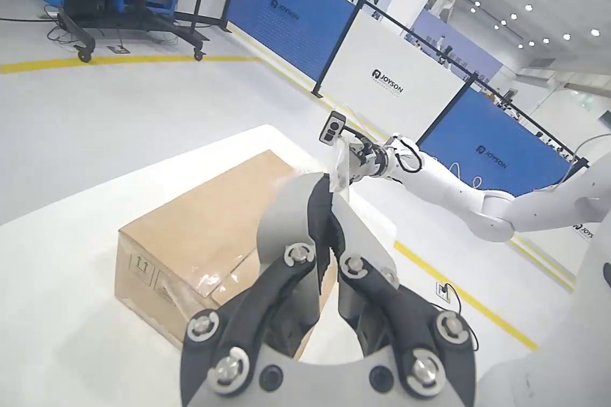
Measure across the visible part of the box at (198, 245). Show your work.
True size ≈ 33.3 cm
Edges: (128, 307), (290, 166)
Apparent size = √((290 - 128)² + (307 - 166)²) = 215 px
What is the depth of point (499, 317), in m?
1.921
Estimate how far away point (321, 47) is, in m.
2.977
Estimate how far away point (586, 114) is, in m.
4.306
